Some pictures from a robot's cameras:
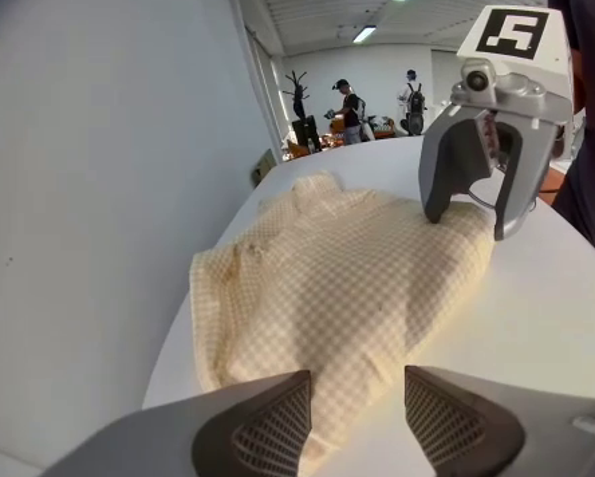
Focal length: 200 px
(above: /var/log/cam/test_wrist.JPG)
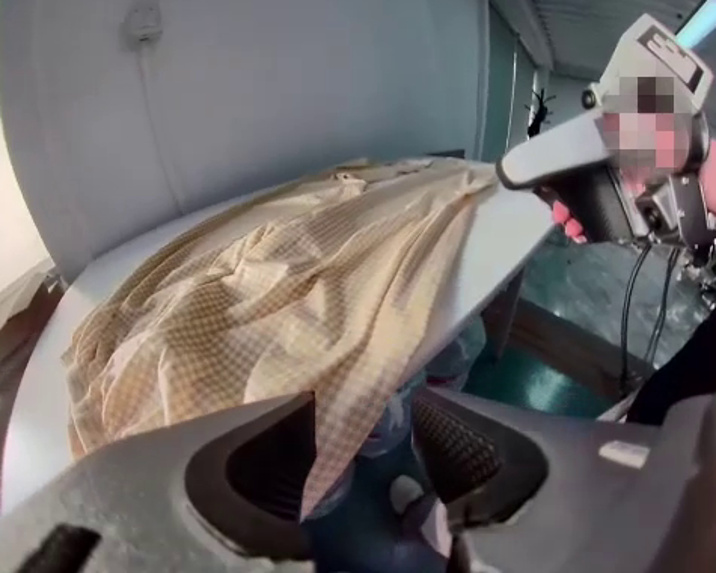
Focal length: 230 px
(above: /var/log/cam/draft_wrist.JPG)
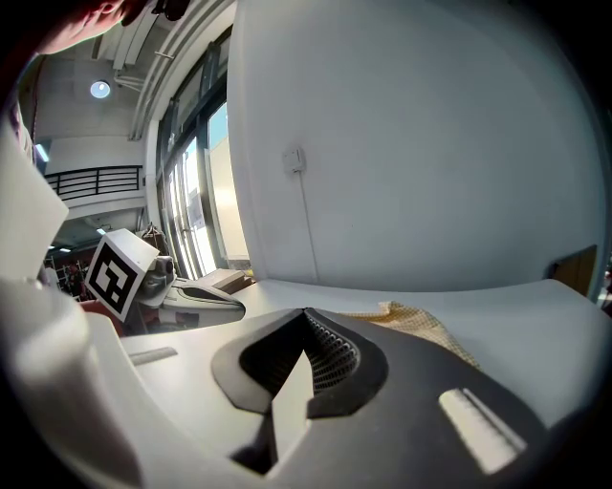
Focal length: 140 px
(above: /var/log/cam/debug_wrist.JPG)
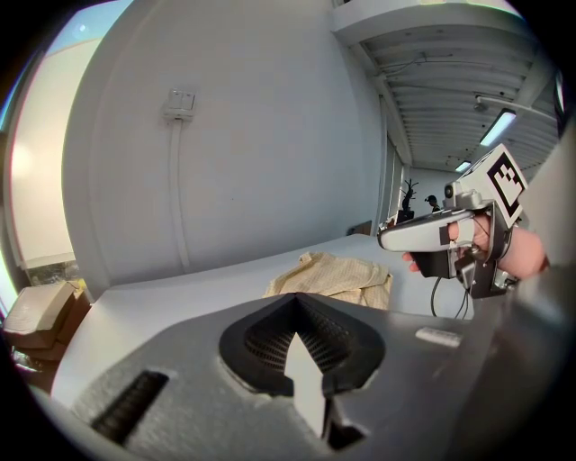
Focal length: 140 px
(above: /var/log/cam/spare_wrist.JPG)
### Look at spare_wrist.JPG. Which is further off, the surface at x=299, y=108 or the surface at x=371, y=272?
The surface at x=299, y=108 is more distant.

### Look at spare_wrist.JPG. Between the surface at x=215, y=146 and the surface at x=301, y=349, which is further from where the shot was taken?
Farther: the surface at x=215, y=146

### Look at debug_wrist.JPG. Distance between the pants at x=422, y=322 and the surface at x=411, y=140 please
I'd say 50.4cm.

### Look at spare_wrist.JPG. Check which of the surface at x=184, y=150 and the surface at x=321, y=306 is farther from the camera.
The surface at x=184, y=150, it's more distant.

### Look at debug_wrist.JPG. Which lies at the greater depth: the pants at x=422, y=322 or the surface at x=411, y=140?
The surface at x=411, y=140, I'd say.

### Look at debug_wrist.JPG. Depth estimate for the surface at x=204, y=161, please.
Roughly 133.1cm from the viewpoint.

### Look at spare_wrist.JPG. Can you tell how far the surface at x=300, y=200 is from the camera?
It's about 63.8cm away.

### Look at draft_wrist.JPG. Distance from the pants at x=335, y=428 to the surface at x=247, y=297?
Somewhere around 13.1cm.

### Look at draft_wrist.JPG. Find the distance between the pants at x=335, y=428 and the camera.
About 10.7cm.

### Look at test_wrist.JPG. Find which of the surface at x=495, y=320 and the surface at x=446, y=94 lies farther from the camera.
The surface at x=446, y=94 sits farther back.

